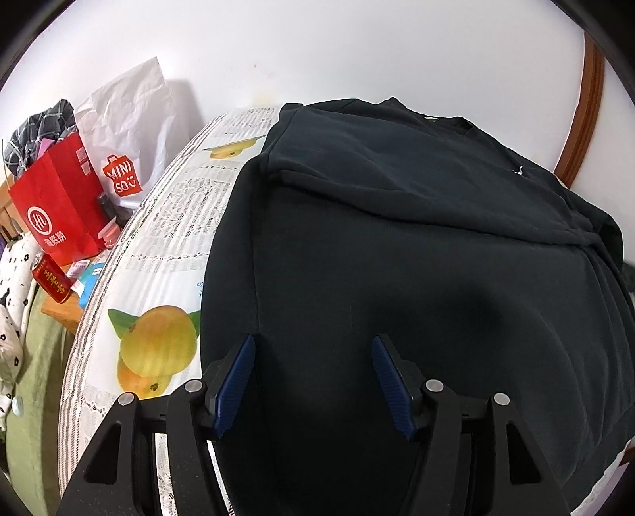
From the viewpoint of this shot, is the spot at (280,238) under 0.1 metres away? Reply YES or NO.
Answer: NO
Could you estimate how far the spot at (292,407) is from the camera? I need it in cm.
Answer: 10.1 centimetres
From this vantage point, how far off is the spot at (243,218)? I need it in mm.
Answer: 155 millimetres
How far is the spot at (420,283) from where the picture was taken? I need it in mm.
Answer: 141 millimetres
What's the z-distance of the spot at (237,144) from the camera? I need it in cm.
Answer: 26.2 centimetres
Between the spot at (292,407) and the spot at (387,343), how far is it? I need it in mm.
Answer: 52 millimetres
